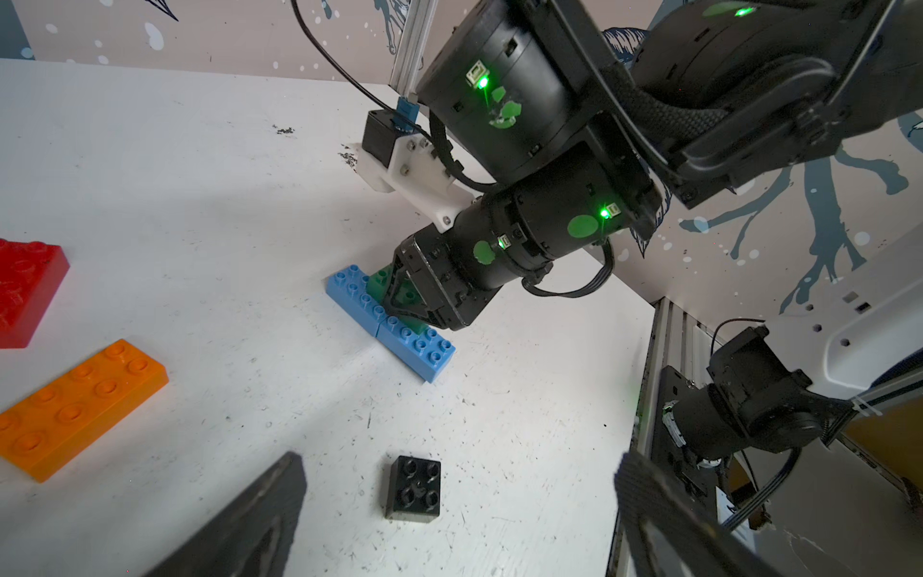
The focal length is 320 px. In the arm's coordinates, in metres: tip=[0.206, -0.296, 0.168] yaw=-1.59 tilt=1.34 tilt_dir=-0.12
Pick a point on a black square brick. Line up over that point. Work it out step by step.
Black square brick: pixel (414, 489)
Spot straight below the gripper: (351, 570)
Offset right in the image ≈ 0.026 m
Offset up in the image ≈ 0.037 m
Image right, in the arm's axes = (cos(yaw), sin(yaw)) = (cos(-1.59), sin(-1.59)) = (-0.019, -1.000)
Image up, in the arm's axes = (-sin(yaw), cos(yaw)) = (1.000, -0.019)
Move = offset right × image right + offset up × image up = 0.026 × (-0.019, -1.000) + 0.037 × (1.000, -0.019) = (0.037, -0.027) m
Target = tip + move = (0.206, -0.296) + (0.037, -0.027) = (0.243, -0.323) m
Distance to move = √(0.037² + (-0.027)²) = 0.046 m
Already lined up (within 0.02 m)? 0.046 ≥ 0.02, so no
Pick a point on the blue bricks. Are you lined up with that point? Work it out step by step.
Blue bricks: pixel (429, 352)
Spot straight below the gripper: (351, 570)
Offset right in the image ≈ 0.029 m
Offset up in the image ≈ 0.141 m
Image right, in the arm's axes = (cos(yaw), sin(yaw)) = (cos(-1.59), sin(-1.59)) = (-0.019, -1.000)
Image up, in the arm's axes = (-sin(yaw), cos(yaw)) = (1.000, -0.019)
Move = offset right × image right + offset up × image up = 0.029 × (-0.019, -1.000) + 0.141 × (1.000, -0.019) = (0.140, -0.032) m
Target = tip + move = (0.206, -0.296) + (0.140, -0.032) = (0.346, -0.328) m
Distance to move = √(0.140² + (-0.032)²) = 0.144 m
Lined up (within 0.02 m)? 0.144 ≥ 0.02, so no
